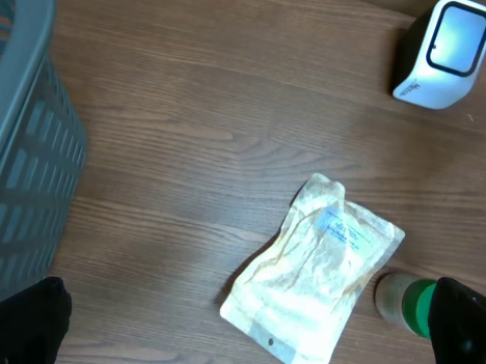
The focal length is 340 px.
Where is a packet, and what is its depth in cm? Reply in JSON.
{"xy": [296, 291], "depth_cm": 41.4}
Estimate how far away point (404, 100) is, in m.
0.497
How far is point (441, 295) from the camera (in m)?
0.080
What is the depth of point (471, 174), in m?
0.501
